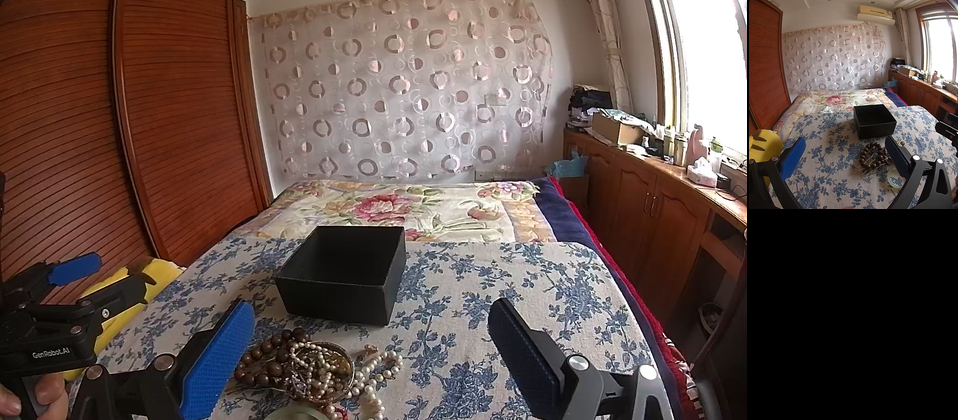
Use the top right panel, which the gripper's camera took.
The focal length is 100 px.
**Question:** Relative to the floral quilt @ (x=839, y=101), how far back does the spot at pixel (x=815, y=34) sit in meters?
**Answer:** 0.36 meters

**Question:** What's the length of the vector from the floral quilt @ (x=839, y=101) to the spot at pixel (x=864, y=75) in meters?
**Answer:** 1.23 meters

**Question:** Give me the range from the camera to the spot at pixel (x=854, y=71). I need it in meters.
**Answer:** 2.15 meters

